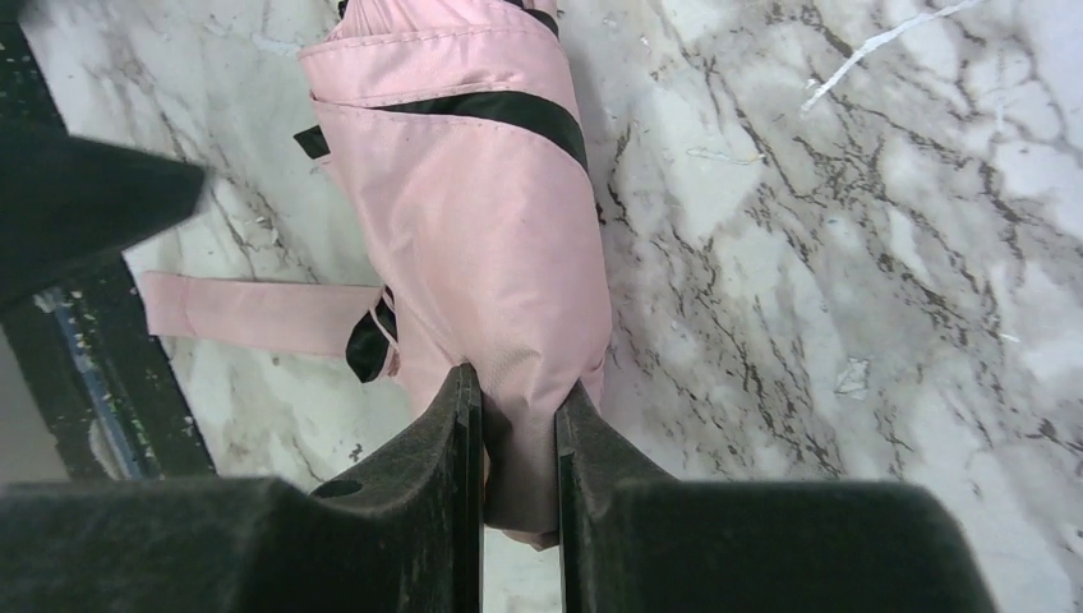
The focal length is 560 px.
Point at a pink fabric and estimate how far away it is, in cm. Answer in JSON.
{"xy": [471, 197], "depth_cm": 12.4}
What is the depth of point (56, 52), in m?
0.256
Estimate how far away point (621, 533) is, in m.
0.032
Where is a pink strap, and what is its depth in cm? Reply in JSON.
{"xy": [291, 318], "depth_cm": 22.5}
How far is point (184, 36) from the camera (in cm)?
22.2
